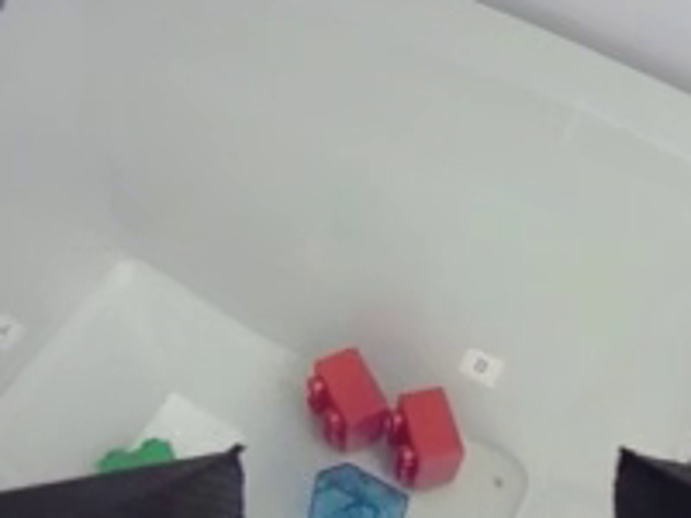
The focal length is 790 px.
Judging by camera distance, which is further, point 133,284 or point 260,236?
point 133,284

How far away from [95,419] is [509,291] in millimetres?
194

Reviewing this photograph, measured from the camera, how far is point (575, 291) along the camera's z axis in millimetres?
254

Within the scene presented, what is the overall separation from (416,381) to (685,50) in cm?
32.2

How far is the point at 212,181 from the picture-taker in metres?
0.32

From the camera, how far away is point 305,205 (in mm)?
297

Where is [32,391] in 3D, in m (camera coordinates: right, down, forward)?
(-0.148, 0.061, 0.346)

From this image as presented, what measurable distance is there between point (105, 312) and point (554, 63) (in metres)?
0.33

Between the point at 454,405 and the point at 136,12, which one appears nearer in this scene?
the point at 136,12

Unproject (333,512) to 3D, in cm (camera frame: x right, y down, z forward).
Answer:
(-0.6, 9.5, 28.5)

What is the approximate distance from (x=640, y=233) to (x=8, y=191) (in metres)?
0.25

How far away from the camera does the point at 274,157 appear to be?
11.35 inches

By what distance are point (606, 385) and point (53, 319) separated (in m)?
0.26

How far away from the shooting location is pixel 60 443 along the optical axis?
1.086 feet

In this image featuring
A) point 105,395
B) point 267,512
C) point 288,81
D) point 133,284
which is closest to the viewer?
point 288,81

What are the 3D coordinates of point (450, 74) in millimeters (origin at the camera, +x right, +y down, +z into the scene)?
(31, -56, 230)

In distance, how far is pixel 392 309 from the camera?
310 millimetres

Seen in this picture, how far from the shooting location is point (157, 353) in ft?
1.18

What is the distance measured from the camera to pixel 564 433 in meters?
0.31

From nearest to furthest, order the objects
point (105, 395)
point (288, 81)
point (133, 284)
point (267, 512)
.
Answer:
point (288, 81) < point (267, 512) < point (105, 395) < point (133, 284)

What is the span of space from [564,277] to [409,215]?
0.06 meters

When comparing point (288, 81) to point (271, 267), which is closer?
point (288, 81)

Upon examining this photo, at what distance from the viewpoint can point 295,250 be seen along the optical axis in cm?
31.8
